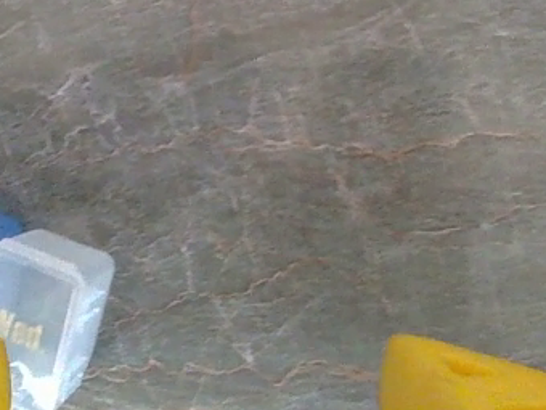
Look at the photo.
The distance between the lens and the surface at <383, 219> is 0.15 metres.
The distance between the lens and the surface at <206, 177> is 0.16 metres.
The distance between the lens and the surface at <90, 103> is 0.16 metres.
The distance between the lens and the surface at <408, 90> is 0.15 metres.
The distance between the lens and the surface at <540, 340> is 0.15 metres.
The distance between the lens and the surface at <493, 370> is 0.08 metres.
